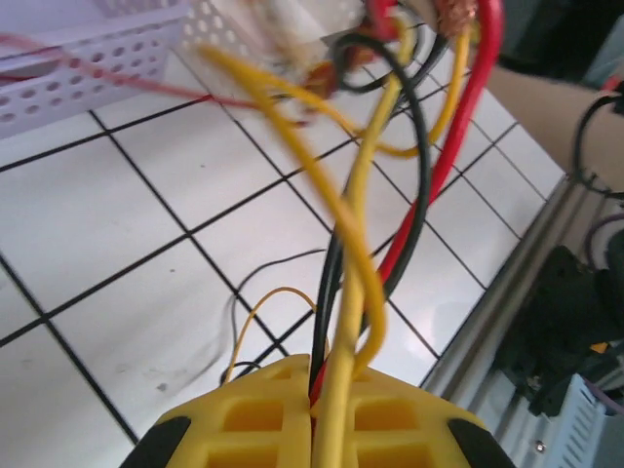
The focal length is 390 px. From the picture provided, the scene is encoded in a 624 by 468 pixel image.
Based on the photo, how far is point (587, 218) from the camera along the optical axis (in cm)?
51.2

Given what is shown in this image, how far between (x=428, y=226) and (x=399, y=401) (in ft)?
1.075

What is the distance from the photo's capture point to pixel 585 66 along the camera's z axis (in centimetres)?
14.1

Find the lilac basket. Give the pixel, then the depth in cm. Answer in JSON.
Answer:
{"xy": [58, 88], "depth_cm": 24.6}

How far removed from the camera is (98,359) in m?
0.221

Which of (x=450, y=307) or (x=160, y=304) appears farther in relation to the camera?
(x=450, y=307)

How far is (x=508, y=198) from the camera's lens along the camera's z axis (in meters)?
0.458

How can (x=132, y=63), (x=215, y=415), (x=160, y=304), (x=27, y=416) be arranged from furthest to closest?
(x=132, y=63)
(x=160, y=304)
(x=27, y=416)
(x=215, y=415)

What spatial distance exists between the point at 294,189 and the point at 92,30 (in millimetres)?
178

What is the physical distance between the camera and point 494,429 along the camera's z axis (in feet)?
1.012

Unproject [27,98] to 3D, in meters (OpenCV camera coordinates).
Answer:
(-0.175, -0.085, 0.236)

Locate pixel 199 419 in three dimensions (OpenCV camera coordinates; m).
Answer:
(-0.018, 0.031, 0.064)

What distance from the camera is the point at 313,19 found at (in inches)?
17.74

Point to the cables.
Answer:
(363,255)

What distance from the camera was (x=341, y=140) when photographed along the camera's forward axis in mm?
383

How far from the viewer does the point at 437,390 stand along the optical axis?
0.303 metres

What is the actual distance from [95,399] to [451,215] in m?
0.346

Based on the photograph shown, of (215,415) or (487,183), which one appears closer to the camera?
(215,415)

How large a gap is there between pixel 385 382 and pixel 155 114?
29.9 centimetres
